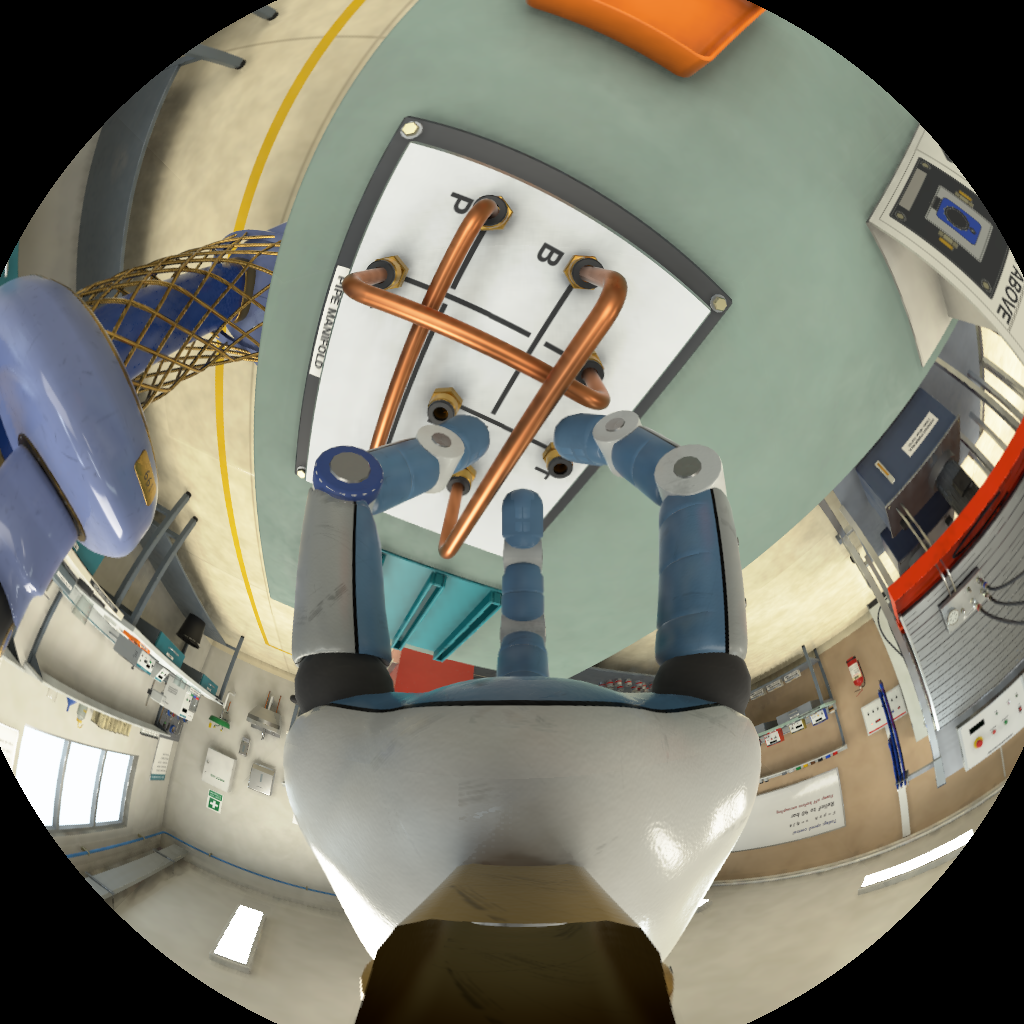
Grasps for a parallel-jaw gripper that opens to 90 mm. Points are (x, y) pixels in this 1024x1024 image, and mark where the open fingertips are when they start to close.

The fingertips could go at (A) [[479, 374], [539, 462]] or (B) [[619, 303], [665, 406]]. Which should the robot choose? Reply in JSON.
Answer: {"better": "A", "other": "finger_hits_object"}

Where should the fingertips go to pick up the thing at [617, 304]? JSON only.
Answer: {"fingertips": [[484, 397], [547, 425]]}

